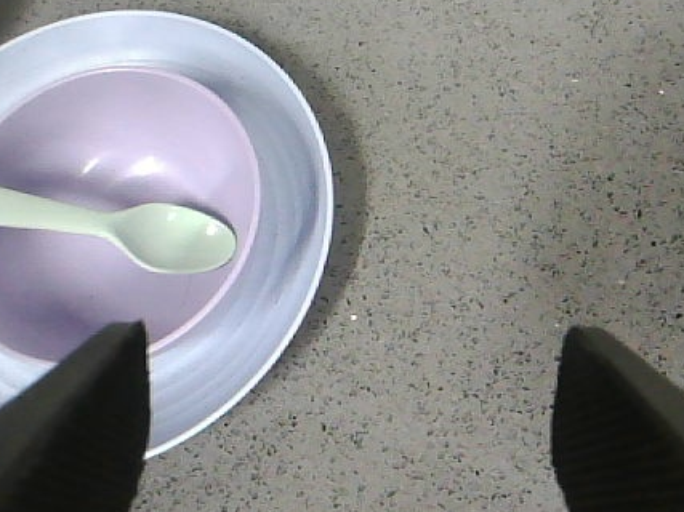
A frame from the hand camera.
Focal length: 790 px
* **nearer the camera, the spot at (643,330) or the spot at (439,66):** The spot at (643,330).
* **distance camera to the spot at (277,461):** 34.9 cm.
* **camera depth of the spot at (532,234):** 36.7 cm.
